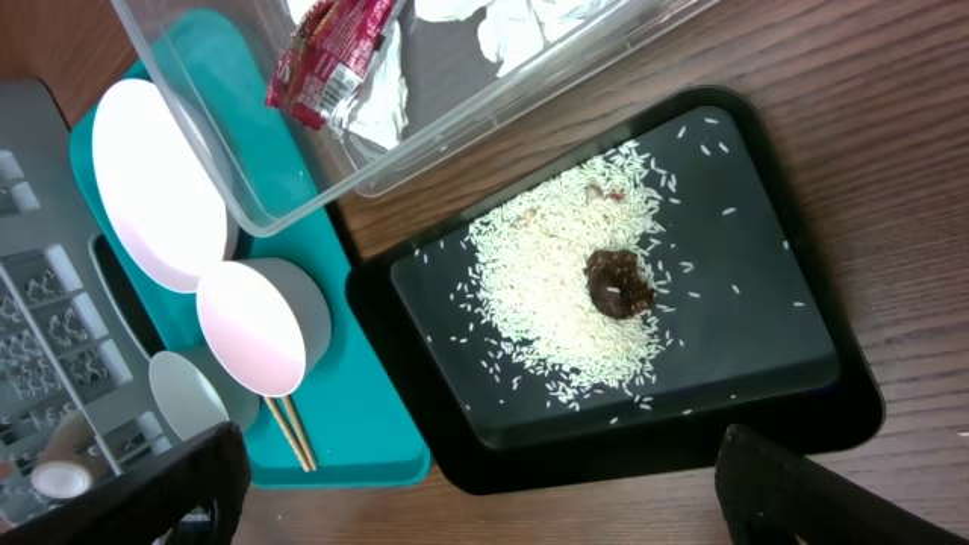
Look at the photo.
Let's figure out how wide the small white cup near x=264, y=311 is.
A: 11.7 centimeters
B: 21.3 centimeters
Answer: A: 11.7 centimeters
Estimate the camera's range to the small white dish near x=170, y=218.
A: 21.8 centimeters
B: 46.0 centimeters
Answer: B: 46.0 centimeters
